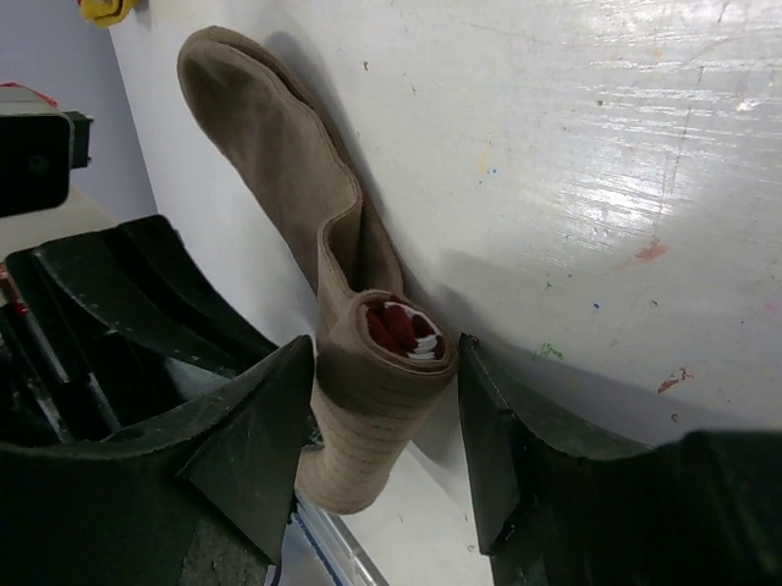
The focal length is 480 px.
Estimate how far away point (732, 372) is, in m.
0.086
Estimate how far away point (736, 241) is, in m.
0.080
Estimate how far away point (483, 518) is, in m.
0.100
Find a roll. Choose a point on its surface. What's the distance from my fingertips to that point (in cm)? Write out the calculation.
Where the fingertips would meet: pixel (383, 350), depth ≈ 14.9 cm
Roll: pixel (381, 366), depth ≈ 13.2 cm
Ahead = object depth − fingertip depth = 13.2 − 14.9 = -1.7 cm
Right of the fingertips ≈ 0.0 cm
Down from the fingertips ≈ 0.2 cm
Distance = √(ahead² + right² + down²) = √((-1.7)² + 0.0² + 0.2²) = 1.7 cm
